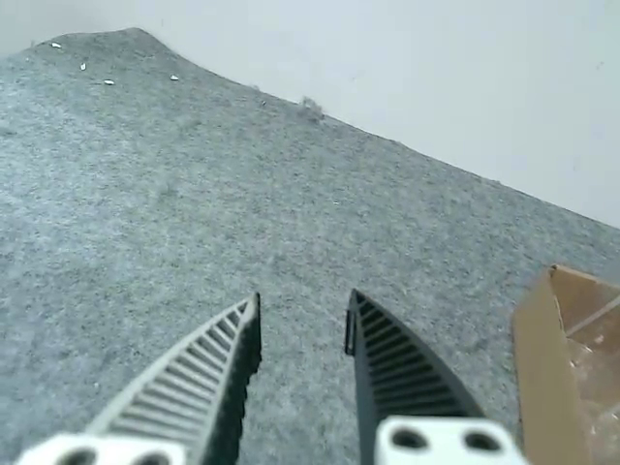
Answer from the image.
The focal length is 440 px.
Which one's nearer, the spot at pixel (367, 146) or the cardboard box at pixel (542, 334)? cardboard box at pixel (542, 334)
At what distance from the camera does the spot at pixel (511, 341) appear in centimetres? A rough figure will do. 29
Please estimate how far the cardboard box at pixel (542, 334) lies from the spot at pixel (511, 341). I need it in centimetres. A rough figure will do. 4
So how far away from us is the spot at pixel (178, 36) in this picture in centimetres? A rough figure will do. 51
